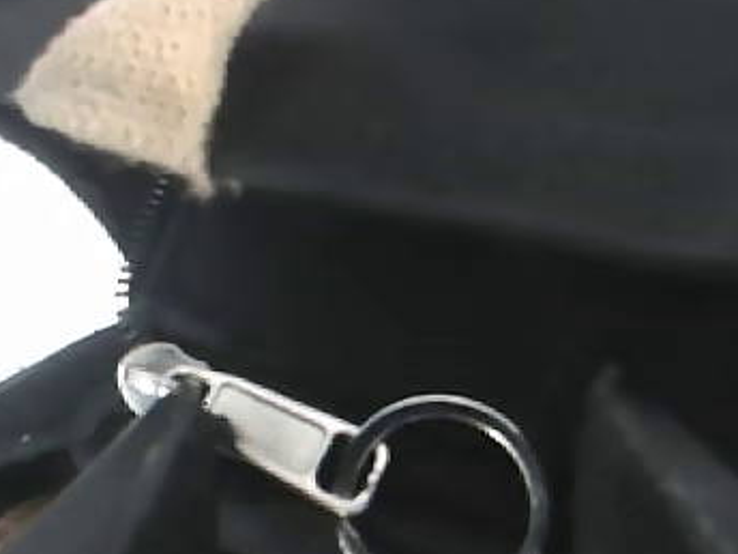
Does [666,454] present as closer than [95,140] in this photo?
Yes

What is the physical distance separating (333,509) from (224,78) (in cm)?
5.1

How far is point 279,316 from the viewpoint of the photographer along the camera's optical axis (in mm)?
128

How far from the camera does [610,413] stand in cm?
10.8

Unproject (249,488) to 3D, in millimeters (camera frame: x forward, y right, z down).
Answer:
(125, -14, 25)

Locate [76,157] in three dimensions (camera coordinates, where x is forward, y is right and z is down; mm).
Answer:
(134, -37, -15)

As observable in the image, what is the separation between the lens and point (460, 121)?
0.427 ft

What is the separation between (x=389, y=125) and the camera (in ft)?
0.419

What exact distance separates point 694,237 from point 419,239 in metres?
0.031

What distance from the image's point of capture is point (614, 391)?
114 mm

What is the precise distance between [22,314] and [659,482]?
0.327 m

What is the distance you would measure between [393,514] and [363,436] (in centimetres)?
1.1

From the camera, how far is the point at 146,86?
12.6cm

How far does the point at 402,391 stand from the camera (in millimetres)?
122

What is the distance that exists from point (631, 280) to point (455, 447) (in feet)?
0.091

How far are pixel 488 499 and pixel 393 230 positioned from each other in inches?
1.30

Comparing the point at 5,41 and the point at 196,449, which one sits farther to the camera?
the point at 5,41

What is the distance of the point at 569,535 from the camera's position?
11.8 cm

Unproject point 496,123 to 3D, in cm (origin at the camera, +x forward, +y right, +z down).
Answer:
(13.1, 1.6, -1.9)

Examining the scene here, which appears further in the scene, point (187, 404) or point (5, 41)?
point (5, 41)

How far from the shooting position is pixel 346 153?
0.125 metres
